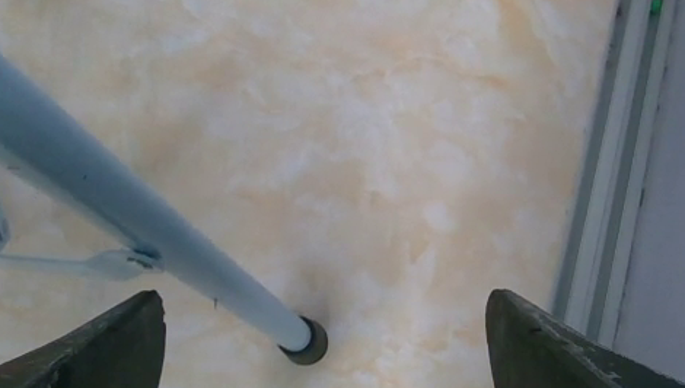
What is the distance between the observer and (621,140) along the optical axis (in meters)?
0.366

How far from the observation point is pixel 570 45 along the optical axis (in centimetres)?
36.4

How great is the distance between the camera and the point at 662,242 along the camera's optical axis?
0.347 meters

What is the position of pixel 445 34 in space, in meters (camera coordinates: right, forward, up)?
(0.056, 0.348, 0.087)

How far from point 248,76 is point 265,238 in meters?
0.083

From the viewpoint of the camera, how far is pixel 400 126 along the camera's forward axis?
0.327 metres

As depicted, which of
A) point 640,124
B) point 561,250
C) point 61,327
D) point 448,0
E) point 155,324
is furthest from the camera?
point 640,124

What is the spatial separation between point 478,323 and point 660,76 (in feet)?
0.710

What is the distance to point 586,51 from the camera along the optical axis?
0.365 meters

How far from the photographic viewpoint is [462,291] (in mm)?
308

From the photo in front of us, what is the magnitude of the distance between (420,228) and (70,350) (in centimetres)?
22.5

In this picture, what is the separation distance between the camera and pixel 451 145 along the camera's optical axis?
329 millimetres

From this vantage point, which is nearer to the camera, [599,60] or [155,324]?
[155,324]

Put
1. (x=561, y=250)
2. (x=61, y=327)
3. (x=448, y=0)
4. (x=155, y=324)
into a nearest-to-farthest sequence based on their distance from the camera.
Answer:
(x=155, y=324)
(x=61, y=327)
(x=561, y=250)
(x=448, y=0)

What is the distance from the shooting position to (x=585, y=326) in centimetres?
33.4

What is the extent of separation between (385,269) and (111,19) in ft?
0.593

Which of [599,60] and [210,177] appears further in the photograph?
[599,60]

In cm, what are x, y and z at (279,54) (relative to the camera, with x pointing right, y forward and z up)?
(-3.2, 32.4, 7.0)

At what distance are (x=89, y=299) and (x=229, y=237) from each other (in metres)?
0.067

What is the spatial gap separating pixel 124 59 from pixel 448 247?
0.182 metres

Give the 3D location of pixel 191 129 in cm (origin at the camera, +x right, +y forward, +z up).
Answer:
(-7.2, 30.3, 3.1)

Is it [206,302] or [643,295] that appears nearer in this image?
[206,302]

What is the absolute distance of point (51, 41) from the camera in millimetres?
302
